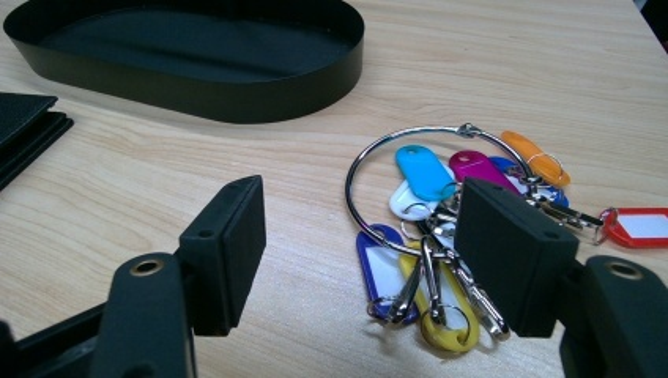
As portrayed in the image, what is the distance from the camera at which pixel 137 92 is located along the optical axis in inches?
9.11

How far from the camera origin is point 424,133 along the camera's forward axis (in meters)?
0.214

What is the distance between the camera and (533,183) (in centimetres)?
15.0

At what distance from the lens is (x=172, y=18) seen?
33.5cm

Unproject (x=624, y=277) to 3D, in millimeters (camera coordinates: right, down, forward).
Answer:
(52, 16, 61)

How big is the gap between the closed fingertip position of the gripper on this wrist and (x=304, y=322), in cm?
5.5

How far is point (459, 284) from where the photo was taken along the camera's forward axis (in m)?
0.137

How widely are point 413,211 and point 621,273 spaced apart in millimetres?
100

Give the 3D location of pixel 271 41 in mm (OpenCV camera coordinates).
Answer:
(-54, -129, 299)

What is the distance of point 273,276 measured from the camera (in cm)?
14.8

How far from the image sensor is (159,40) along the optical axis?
307mm

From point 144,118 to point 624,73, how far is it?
356mm

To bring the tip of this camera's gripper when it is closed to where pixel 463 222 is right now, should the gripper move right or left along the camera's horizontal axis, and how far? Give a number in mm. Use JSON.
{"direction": "right", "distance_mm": 27}

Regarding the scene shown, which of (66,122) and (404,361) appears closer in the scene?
(404,361)

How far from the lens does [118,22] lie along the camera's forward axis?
13.07 inches

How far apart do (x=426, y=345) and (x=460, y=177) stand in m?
0.089

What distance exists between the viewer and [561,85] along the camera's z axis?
0.251 metres

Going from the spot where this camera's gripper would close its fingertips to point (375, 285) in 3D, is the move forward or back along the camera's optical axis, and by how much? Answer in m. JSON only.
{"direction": "forward", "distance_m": 0.027}

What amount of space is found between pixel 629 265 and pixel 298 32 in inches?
11.89

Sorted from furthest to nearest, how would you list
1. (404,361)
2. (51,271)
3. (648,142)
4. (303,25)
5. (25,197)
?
(303,25) → (648,142) → (25,197) → (51,271) → (404,361)

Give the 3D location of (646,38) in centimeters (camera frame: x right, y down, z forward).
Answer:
(27.7, -13.3, 30.2)

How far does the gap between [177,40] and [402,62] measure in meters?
0.201

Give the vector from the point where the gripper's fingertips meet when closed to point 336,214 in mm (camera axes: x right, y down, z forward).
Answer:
(-7, 7, 58)

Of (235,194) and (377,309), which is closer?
(235,194)

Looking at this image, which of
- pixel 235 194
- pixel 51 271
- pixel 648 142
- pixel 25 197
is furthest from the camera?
pixel 648 142

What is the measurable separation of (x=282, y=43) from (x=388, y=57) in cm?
9.2

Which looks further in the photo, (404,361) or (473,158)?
(473,158)
